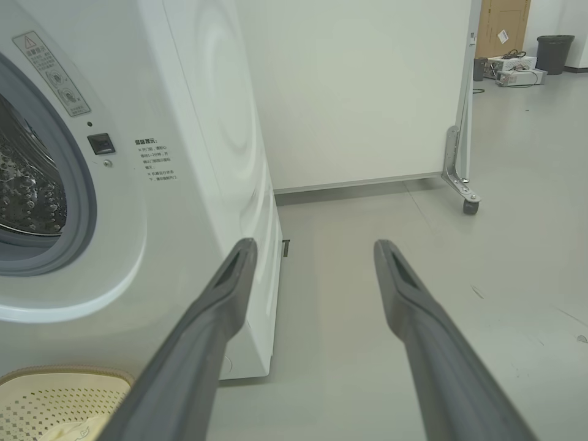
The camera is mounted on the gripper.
Which is further into the scene, point (x=402, y=238) or point (x=414, y=334)?
(1) point (x=402, y=238) (2) point (x=414, y=334)
1
How far from the camera would you say point (x=422, y=271) is?
(1) 2.572 m (2) 4.712 m (3) 1.403 m (4) 0.766 m
4
Distance from camera to point (x=450, y=160): does it exceed 0.81 m?
(1) No (2) Yes
2
Quick one: depth of point (x=551, y=256)?
(1) 0.340 m (2) 1.621 m (3) 3.539 m (4) 0.743 m
4
Tell me the distance between the camera and point (x=305, y=180).
(1) 1.811 m (2) 3.084 m (3) 1.063 m (4) 5.253 m
3
Between point (x=450, y=160) and point (x=305, y=180), how far is it?
(1) 0.527 m (2) 0.112 m (3) 0.188 m (4) 0.314 m
1
Distance from point (x=357, y=206) to point (x=414, y=334)?
(1) 0.665 m (2) 1.608 m (3) 1.034 m (4) 0.427 m
3
